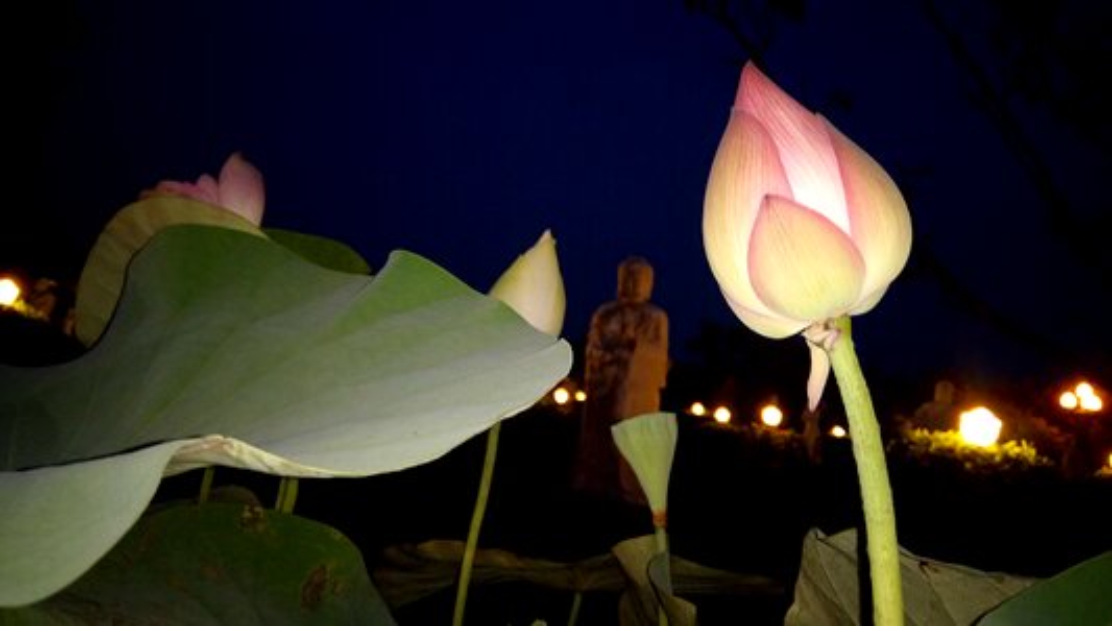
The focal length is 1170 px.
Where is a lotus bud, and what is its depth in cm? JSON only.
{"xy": [800, 222], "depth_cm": 46.6}
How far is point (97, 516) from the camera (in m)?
0.36
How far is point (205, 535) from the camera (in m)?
0.54
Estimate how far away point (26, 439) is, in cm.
51.2
